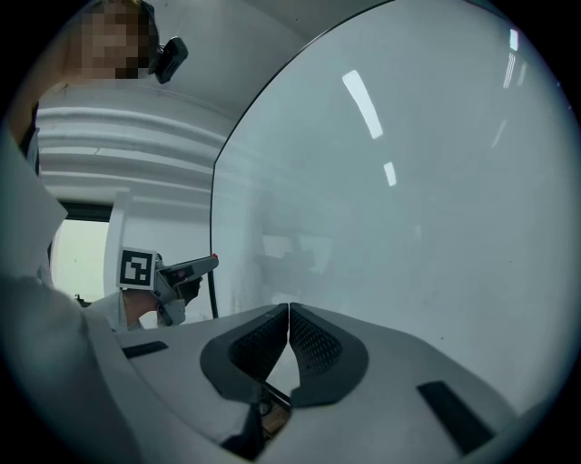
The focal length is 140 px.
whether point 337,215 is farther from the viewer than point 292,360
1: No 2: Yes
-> 1
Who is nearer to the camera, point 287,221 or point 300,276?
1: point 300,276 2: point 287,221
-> 1
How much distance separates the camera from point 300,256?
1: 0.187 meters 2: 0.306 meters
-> 1
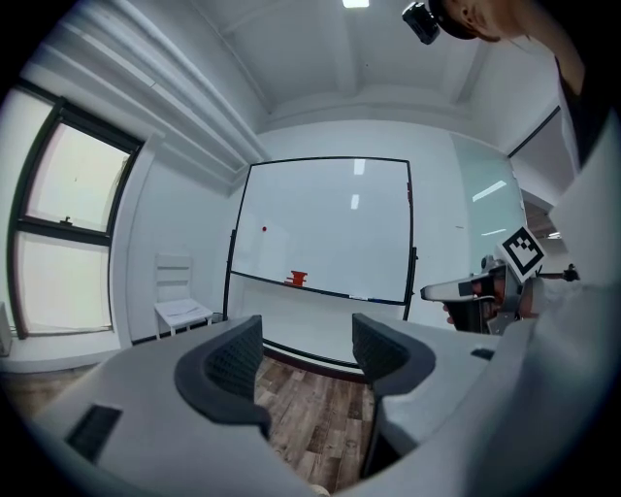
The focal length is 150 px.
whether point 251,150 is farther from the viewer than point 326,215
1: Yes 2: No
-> 1
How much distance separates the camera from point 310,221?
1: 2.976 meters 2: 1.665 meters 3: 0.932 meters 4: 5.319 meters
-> 3
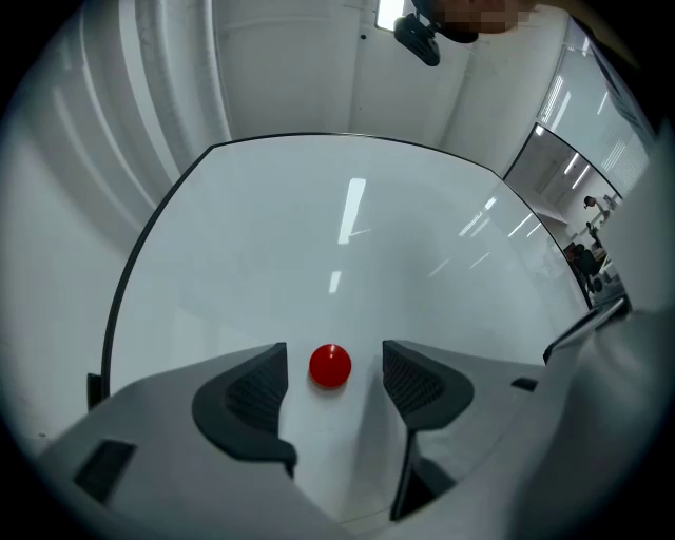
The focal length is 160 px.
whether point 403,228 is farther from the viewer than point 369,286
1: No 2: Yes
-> 2
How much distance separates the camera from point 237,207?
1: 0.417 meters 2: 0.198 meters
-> 2
